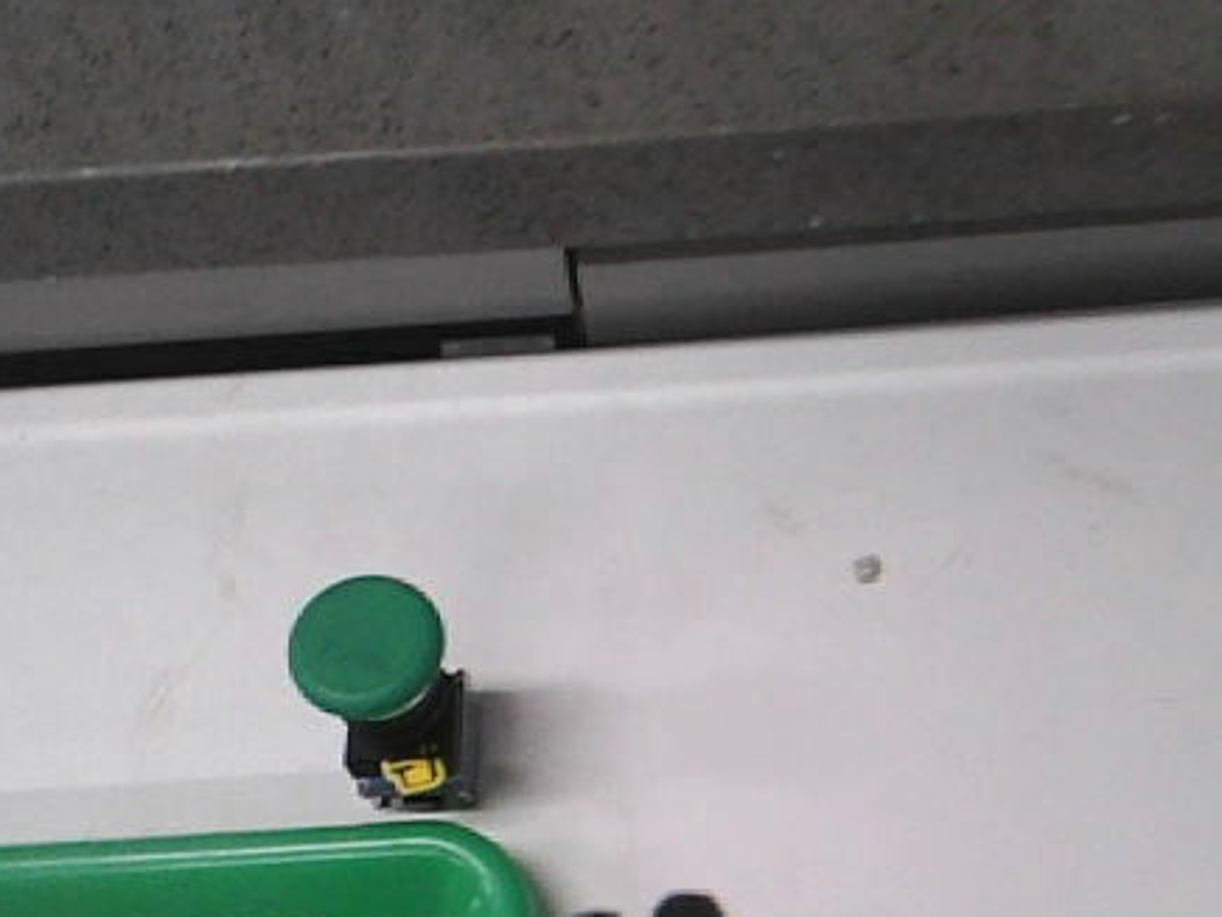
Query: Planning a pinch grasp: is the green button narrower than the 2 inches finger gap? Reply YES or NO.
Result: YES.
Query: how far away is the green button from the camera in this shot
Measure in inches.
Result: Roughly 13.1 inches.
